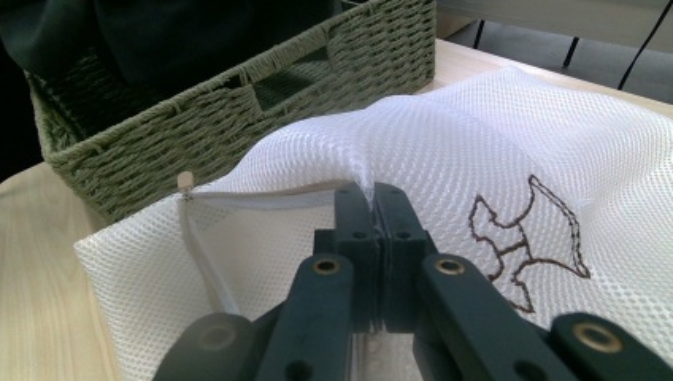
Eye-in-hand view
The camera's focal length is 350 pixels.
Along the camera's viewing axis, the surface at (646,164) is 222 mm out.
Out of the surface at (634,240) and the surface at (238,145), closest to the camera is the surface at (634,240).
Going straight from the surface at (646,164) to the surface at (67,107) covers 562 mm.
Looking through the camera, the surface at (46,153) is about 223 mm away.
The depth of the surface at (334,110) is 348 mm.
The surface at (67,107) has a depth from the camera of 410 mm.
